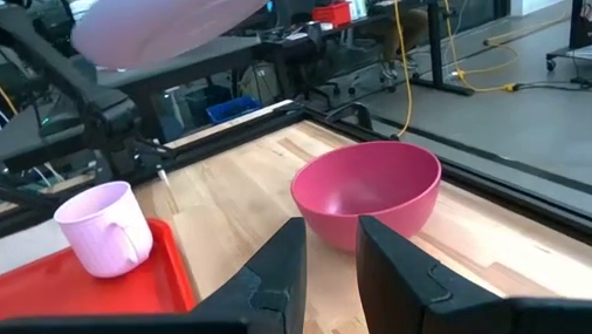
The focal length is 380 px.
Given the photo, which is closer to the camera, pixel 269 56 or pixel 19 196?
pixel 19 196

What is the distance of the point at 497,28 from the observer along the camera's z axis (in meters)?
4.819

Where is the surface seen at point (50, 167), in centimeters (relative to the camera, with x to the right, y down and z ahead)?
(-62.3, 0.0, 95.0)

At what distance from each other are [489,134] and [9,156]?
2.548 metres

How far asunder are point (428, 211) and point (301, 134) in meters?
0.421

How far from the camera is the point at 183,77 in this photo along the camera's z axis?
1048 millimetres

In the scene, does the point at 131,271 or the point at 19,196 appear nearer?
the point at 131,271

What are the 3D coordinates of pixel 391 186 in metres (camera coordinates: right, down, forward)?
(0.108, 0.022, 0.430)

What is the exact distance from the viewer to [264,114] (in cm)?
85.6

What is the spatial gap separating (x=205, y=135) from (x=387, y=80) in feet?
10.668

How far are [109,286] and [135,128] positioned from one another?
0.335 meters

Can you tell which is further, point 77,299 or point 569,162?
point 569,162

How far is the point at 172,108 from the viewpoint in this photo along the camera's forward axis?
9.787ft

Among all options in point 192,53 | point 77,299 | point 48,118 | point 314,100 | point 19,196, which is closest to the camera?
point 77,299

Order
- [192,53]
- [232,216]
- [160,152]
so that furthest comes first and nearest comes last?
[192,53] > [160,152] > [232,216]

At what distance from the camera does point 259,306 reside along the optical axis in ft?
0.193

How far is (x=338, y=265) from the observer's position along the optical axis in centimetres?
38.6

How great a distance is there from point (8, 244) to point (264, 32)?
2665 millimetres

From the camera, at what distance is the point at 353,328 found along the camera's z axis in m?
0.314

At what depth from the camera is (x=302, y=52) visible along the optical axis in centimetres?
265.6

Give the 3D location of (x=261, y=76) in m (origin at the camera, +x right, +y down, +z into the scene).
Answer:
(-0.326, -0.848, 3.572)

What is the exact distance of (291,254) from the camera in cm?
7.9

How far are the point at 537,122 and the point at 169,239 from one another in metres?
2.710
